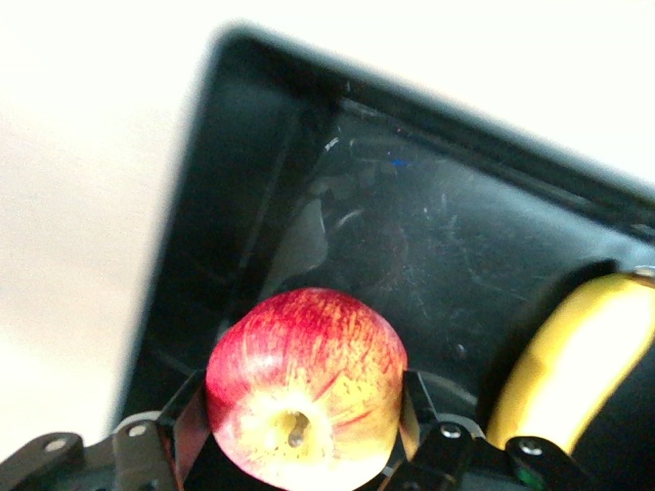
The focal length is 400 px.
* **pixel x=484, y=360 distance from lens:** 24.9 centimetres
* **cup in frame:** No
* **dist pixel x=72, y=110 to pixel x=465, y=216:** 26.4 centimetres
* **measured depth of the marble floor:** Not visible
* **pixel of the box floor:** x=430, y=234
